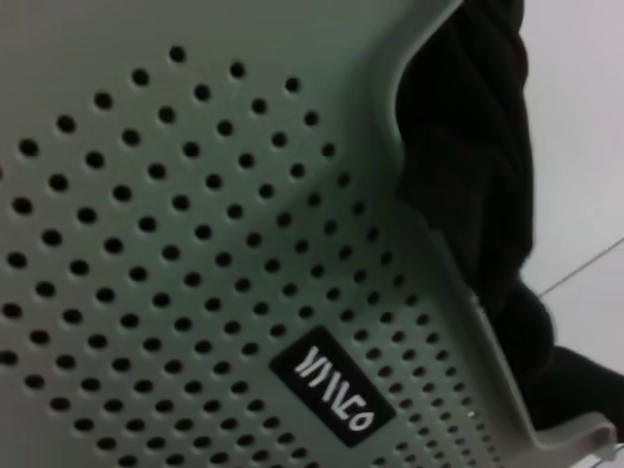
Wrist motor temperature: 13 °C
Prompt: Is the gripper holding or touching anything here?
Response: I can't tell, because no gripper is clearly visible in the photo.

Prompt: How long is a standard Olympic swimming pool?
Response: 50 metres

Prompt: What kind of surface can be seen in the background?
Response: A plain white surface with a thin dark line

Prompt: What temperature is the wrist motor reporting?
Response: 13 °C

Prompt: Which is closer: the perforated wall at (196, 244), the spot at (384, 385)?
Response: The perforated wall at (196, 244)

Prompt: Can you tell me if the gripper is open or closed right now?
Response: No, the gripper's fingers can't be clearly seen, so I can't tell if it is open or closed.

